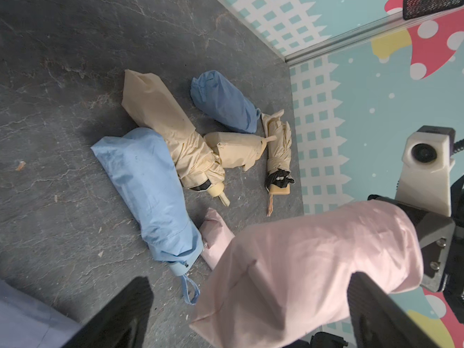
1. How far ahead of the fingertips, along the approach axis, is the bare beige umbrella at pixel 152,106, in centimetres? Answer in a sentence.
The axial distance from the jaws to the bare beige umbrella at pixel 152,106 is 20.8 cm.
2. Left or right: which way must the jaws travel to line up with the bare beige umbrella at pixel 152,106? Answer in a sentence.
With the gripper as reference, the bare beige umbrella at pixel 152,106 sits to the left.
